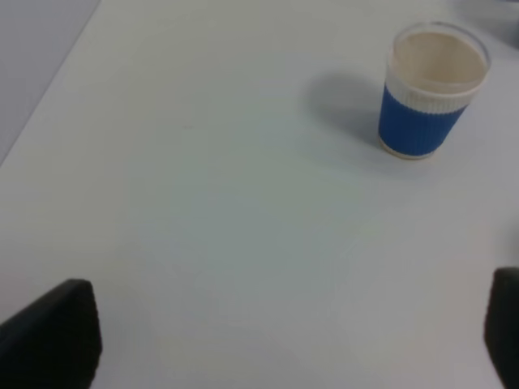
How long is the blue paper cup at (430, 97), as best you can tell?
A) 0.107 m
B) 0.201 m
A)
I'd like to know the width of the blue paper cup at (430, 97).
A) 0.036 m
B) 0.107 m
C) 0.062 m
C)
